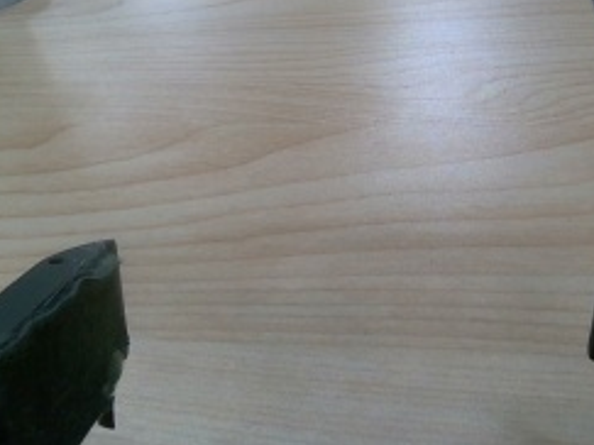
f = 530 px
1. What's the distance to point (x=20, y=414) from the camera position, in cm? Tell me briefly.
The distance from the camera to point (x=20, y=414) is 6.4 cm.
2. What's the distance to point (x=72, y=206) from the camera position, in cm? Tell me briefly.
The distance from the camera to point (x=72, y=206) is 17.2 cm.
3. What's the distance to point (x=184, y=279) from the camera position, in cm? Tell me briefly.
The distance from the camera to point (x=184, y=279) is 14.8 cm.
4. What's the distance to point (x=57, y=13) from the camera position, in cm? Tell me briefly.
The distance from the camera to point (x=57, y=13) is 26.6 cm.
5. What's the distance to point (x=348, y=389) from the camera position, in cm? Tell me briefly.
The distance from the camera to point (x=348, y=389) is 12.2 cm.
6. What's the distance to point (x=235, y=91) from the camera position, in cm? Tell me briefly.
The distance from the camera to point (x=235, y=91) is 20.5 cm.
